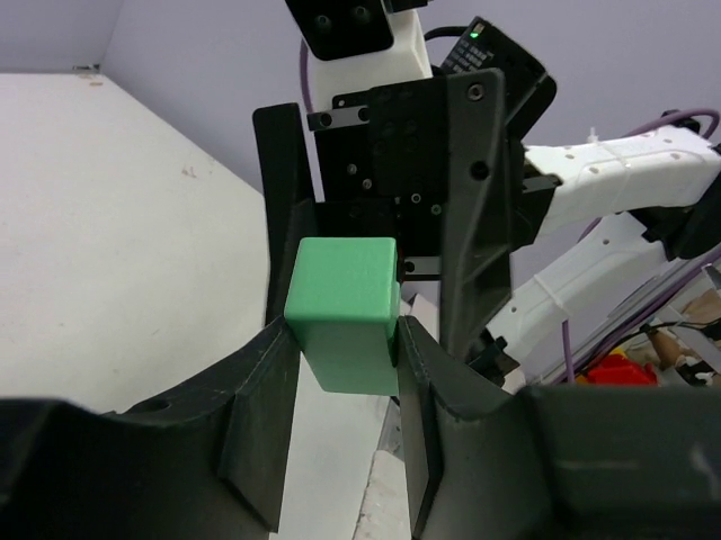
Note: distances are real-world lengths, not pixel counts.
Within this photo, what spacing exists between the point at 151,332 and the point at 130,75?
0.57m

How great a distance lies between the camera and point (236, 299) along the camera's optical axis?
1.834 feet

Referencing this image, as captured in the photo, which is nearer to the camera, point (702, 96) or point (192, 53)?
point (702, 96)

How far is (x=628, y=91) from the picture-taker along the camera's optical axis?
651 mm

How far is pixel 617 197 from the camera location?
0.39 m

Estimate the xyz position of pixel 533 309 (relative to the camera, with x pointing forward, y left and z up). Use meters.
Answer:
(0.503, -0.190, -0.042)

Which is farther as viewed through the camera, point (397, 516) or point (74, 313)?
point (397, 516)

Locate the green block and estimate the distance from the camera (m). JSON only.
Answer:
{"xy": [341, 282], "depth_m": 0.131}

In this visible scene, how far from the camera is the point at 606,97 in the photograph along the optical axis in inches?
25.92

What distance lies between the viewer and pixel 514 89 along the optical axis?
0.841 ft

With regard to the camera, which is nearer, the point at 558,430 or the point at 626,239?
the point at 558,430

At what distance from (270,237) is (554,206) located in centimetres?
25.6

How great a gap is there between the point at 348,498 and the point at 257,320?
237 mm

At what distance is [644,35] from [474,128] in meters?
0.63

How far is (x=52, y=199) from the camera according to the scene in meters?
0.49

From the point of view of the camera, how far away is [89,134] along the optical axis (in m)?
0.62

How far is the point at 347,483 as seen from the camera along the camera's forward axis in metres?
0.45

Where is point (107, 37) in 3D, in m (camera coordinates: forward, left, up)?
(0.758, 0.454, 0.412)
